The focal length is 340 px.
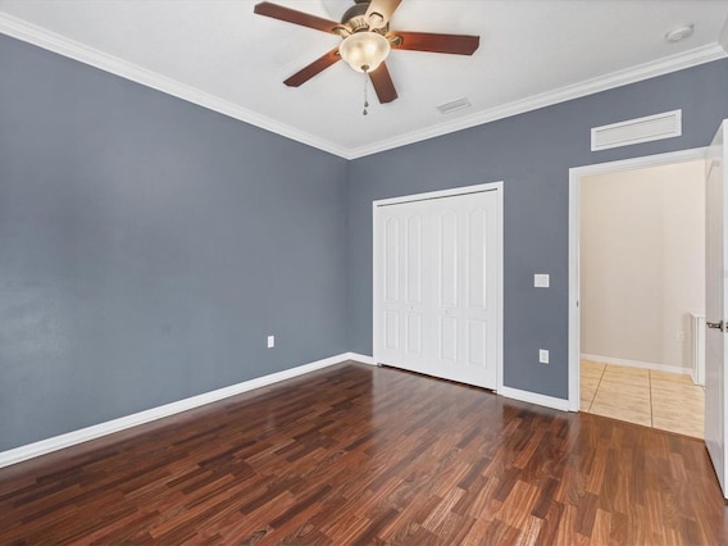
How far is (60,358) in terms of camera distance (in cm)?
237

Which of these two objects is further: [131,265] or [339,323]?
[339,323]

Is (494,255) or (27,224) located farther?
(494,255)

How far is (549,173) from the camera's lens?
10.7 ft

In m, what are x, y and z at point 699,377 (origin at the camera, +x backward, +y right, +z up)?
(-3.80, 3.59, -1.12)

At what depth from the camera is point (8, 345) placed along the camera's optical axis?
2.17 m

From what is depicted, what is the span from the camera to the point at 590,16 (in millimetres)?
2222

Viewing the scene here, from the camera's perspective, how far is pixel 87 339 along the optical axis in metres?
2.49

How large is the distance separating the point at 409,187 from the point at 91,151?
122 inches

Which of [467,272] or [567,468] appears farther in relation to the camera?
[467,272]

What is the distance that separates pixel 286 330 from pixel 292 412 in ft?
3.63

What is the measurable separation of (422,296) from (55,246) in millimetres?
3412

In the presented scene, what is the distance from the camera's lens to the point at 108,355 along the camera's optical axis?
2.60 metres

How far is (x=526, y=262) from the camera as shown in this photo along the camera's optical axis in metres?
3.38

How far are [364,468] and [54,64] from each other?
3495mm

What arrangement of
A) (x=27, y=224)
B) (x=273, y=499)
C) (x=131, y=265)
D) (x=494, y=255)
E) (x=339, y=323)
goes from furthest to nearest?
1. (x=339, y=323)
2. (x=494, y=255)
3. (x=131, y=265)
4. (x=27, y=224)
5. (x=273, y=499)

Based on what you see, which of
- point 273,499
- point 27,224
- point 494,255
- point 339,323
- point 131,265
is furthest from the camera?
point 339,323

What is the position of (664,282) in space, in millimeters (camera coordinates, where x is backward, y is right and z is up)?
(-4281, 3629, -117)

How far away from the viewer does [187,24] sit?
7.37 ft

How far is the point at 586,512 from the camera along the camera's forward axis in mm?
1832

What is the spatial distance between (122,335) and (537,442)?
129 inches

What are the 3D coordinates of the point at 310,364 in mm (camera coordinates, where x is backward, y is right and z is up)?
(-4215, -662, -1128)

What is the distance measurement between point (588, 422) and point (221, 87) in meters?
4.28
